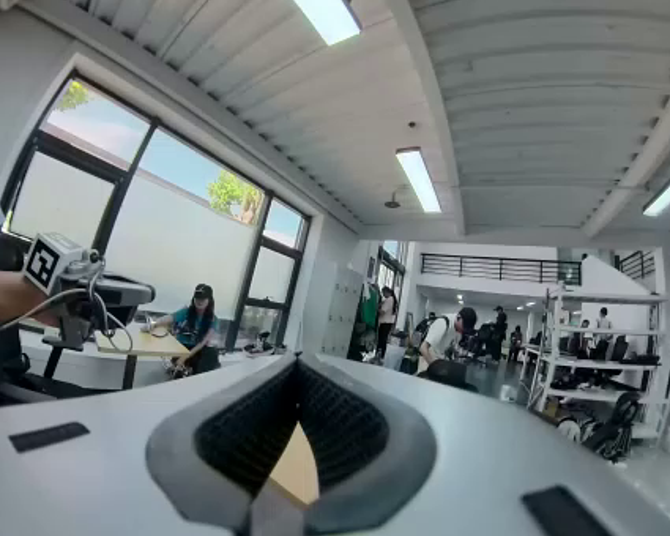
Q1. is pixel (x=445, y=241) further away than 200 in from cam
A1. no

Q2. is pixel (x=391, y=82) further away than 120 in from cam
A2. no

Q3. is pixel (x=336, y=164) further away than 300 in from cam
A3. no

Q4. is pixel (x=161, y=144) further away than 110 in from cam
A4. no

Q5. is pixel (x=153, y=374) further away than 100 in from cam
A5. no

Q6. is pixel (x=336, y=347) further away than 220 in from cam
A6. no

